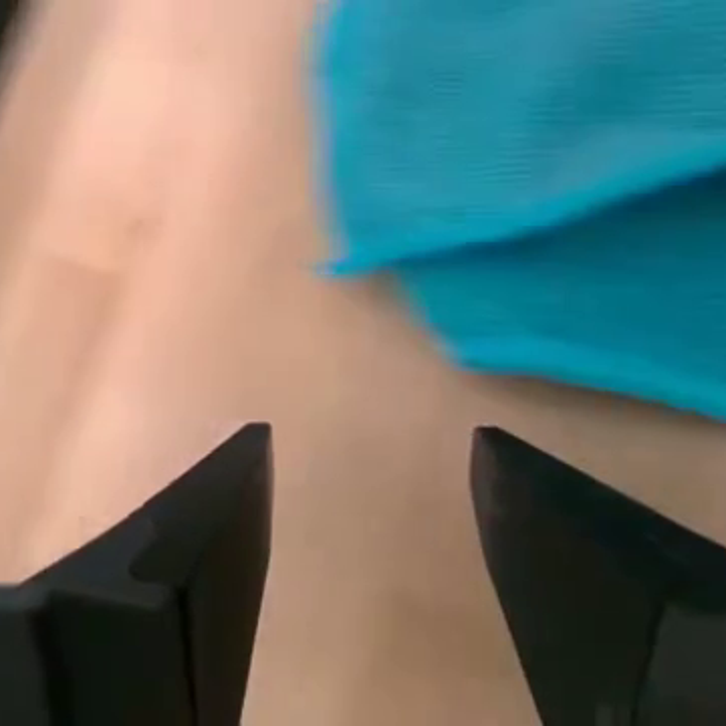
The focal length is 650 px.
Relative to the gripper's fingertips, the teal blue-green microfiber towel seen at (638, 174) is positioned five centimetres right, five centimetres up and two centimetres forward.
